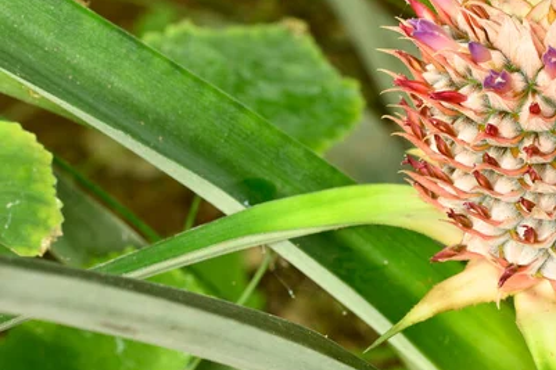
- How far does the camera sit from point (x=210, y=104)?
A) 243.3 cm B) 73.2 cm C) 133.5 cm D) 40.2 cm
- D
- Say the depth of point (x=480, y=183).
A) 36.9 cm B) 10.8 cm C) 19.9 cm
- A
- distance from camera to the green leaf at (x=287, y=226)?
A) 20.4 cm B) 11.3 cm C) 6.3 cm D) 36.9 cm
- D
- Range to point (x=544, y=4)?
A) 35.7 cm B) 16.0 cm C) 23.9 cm
- A
- How far away from the viewer does point (x=528, y=36) sit?
A) 207.2 cm B) 35.3 cm C) 63.7 cm D) 114.9 cm
- B
